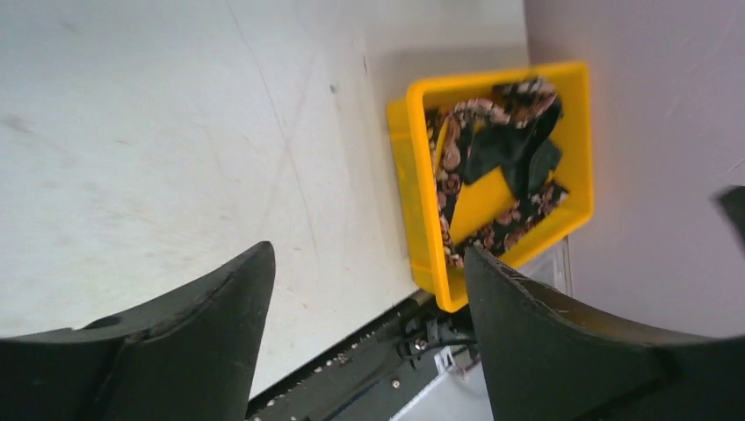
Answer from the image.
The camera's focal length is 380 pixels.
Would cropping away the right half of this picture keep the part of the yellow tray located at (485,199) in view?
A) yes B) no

B

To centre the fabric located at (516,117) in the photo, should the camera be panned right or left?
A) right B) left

A

